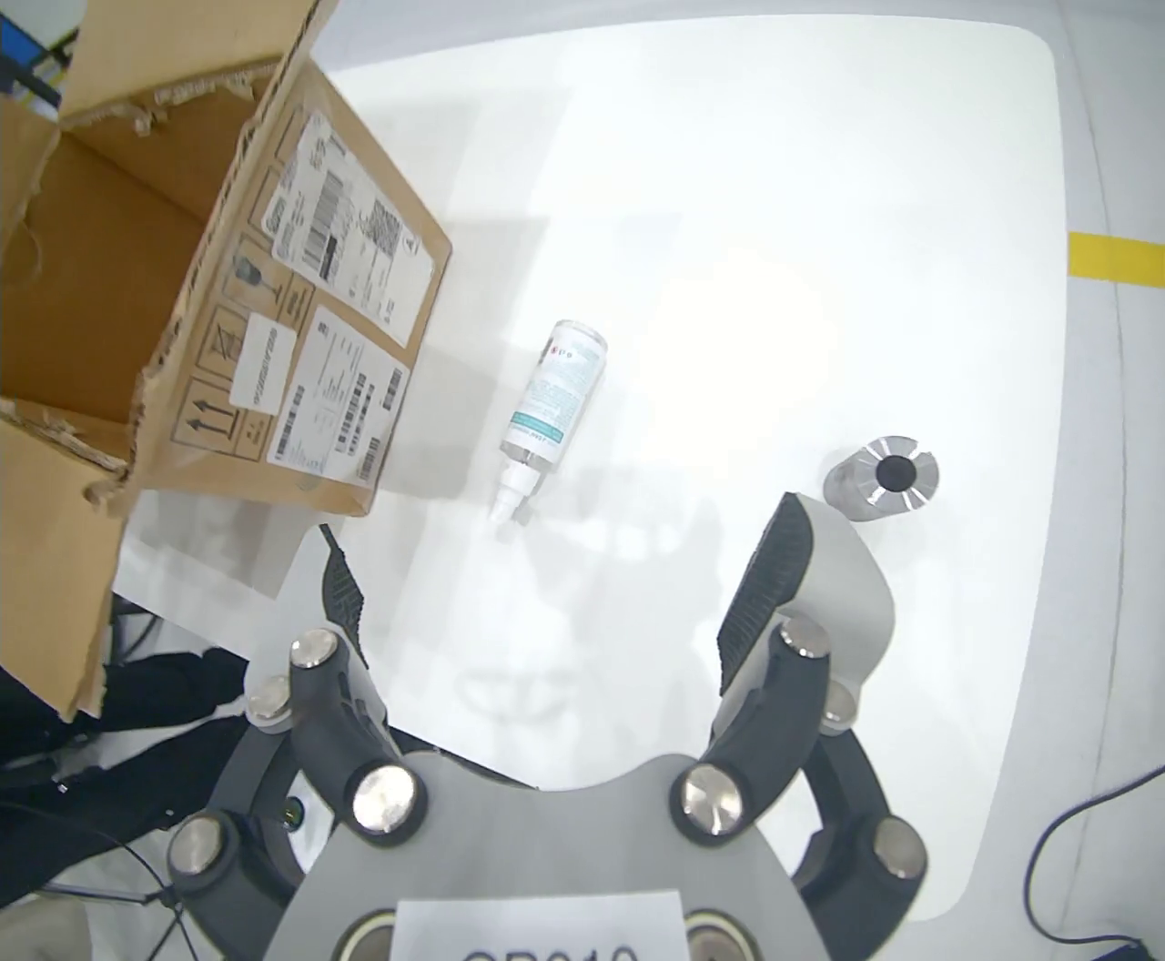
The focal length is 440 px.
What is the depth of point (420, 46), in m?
0.409
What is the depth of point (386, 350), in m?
0.315
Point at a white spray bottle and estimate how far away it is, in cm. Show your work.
Position in the image: (550, 399)
Opposite edges: (496, 523), (589, 328)
Size in pixels = √((589 − 496)² + (523 − 328)²) = 216 px
Real size ≈ 14.3 cm
Depth = focal length × real size ÷ size in pixels = 440 × 14.3 ÷ 216 = 29.1 cm
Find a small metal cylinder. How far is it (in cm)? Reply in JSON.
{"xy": [881, 478], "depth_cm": 21.0}
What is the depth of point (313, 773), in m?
0.064
